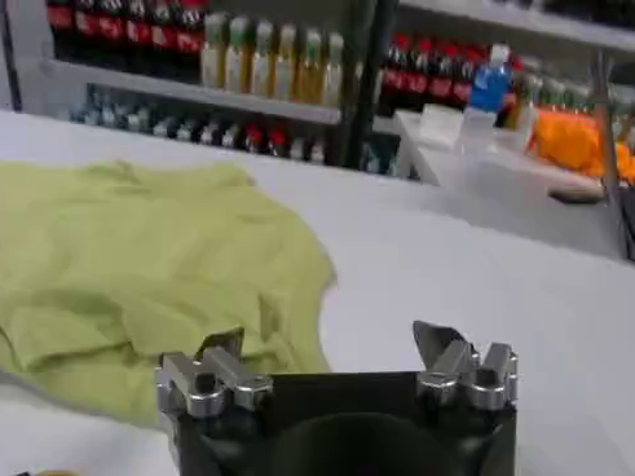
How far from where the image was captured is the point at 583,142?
896 mm

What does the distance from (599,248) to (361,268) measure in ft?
1.19

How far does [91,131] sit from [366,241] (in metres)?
0.43

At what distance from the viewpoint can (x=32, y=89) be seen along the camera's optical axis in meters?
1.27

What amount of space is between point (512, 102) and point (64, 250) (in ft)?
4.41

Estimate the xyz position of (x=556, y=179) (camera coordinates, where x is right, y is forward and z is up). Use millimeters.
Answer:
(470, 834, 115)

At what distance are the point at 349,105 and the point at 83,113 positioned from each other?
874mm

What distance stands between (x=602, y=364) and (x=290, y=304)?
0.843 ft

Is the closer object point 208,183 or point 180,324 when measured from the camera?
point 180,324

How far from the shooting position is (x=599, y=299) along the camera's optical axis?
43.4 centimetres

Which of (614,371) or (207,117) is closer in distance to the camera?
(614,371)

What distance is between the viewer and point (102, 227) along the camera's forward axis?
1.267ft

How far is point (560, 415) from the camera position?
281 millimetres

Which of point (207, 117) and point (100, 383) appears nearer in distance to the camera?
point (100, 383)

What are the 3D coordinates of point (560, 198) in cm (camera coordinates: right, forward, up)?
(41.1, 71.8, 6.7)

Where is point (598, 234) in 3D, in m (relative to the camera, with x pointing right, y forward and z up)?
(0.400, 0.602, 0.005)

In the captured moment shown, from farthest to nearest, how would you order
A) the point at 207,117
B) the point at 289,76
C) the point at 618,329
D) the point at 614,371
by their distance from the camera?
the point at 207,117
the point at 289,76
the point at 618,329
the point at 614,371

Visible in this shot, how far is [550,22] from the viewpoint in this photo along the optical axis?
123.0 cm

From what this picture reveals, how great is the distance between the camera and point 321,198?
53.9 cm

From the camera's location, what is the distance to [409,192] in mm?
615

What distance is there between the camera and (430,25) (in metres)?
1.42

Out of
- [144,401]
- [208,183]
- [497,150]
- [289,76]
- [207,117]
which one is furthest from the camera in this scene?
[207,117]

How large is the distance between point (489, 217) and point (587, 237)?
141 mm
